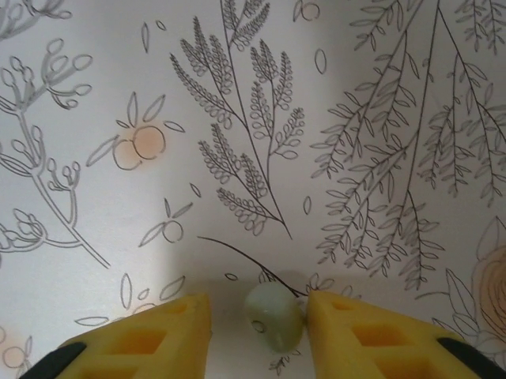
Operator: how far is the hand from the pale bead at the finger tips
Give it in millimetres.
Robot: 5 mm away.
